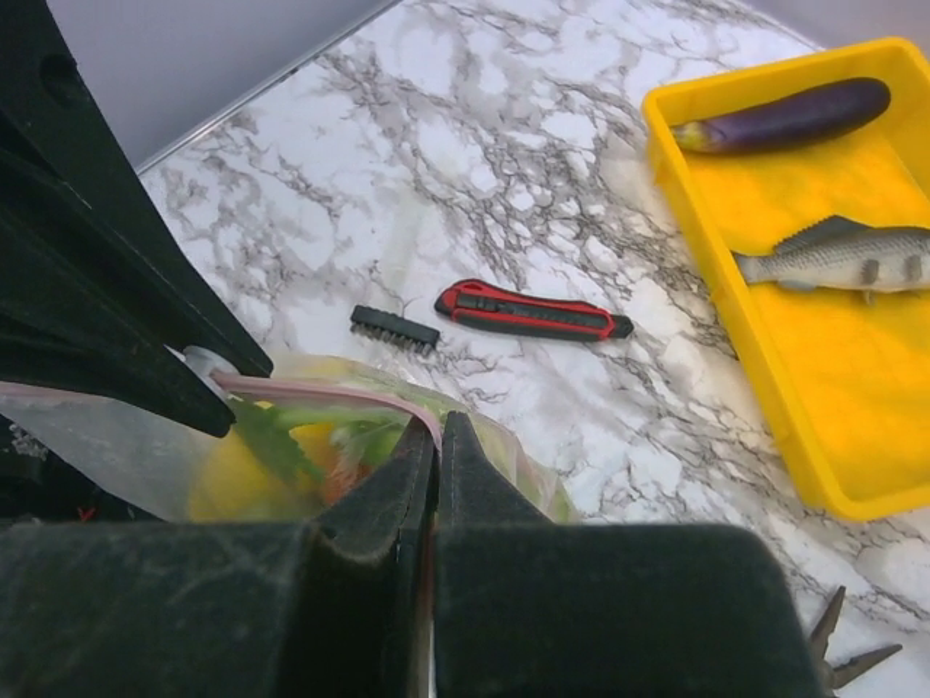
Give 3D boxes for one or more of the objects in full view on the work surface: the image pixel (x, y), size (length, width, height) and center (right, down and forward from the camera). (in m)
1. red black utility knife: [471, 303], [0.157, 0.039, 0.020], [0.056, -0.025, 0.471] m

